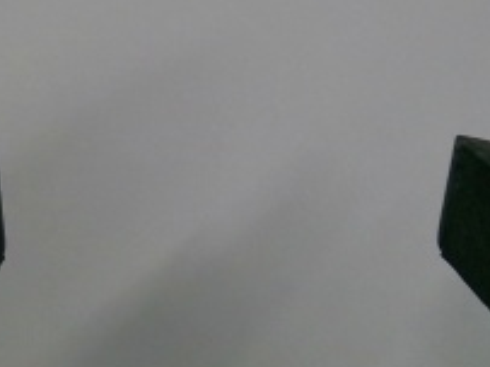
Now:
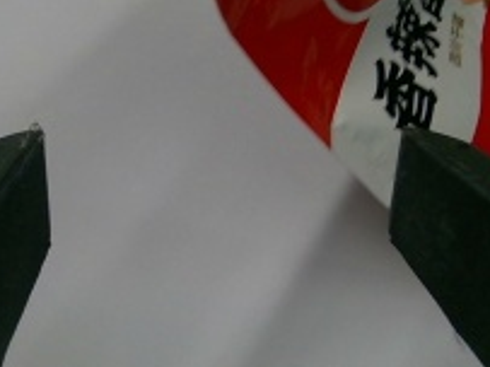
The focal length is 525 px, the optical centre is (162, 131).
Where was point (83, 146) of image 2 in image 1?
out of view
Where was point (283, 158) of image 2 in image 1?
out of view
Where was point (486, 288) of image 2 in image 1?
on the gripper
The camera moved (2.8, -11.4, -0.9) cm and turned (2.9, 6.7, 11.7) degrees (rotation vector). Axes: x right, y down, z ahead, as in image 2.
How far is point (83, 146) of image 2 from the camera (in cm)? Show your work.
Same point in image 1: out of view, so can't triangulate
Estimated depth ≈ 26.8 cm
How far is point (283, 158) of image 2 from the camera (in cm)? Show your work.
Same point in image 1: out of view, so can't triangulate
Estimated depth ≈ 24.9 cm
